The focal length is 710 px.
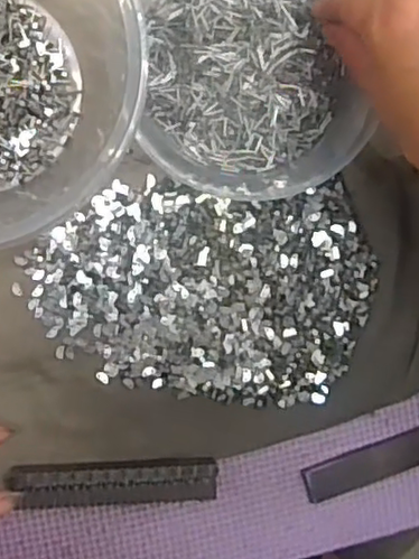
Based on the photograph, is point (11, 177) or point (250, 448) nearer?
point (11, 177)

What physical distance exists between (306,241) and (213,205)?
4.8cm

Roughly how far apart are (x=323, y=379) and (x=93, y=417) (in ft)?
0.38

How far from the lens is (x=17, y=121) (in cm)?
32.5

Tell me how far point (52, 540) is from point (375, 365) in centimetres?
18.3

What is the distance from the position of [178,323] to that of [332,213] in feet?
0.30

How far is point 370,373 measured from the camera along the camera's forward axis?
0.37 m

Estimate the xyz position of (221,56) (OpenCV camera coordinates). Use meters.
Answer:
(0.005, -0.100, 0.316)

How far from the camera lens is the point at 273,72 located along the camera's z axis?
0.32 metres

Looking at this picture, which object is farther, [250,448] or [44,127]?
[250,448]

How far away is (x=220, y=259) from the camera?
340 mm

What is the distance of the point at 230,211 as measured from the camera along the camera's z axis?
1.126 feet

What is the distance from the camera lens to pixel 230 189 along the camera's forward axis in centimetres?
34.4

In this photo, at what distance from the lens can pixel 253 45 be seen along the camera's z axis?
31.9cm

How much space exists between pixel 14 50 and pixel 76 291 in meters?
0.12

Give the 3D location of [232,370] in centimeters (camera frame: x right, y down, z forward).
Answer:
(1.0, 4.4, 35.0)

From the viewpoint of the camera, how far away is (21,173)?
33.1cm

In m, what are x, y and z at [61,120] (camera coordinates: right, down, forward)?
(-0.072, -0.077, 0.333)

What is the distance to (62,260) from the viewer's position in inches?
13.03

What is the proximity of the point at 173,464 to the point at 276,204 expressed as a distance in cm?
13.6
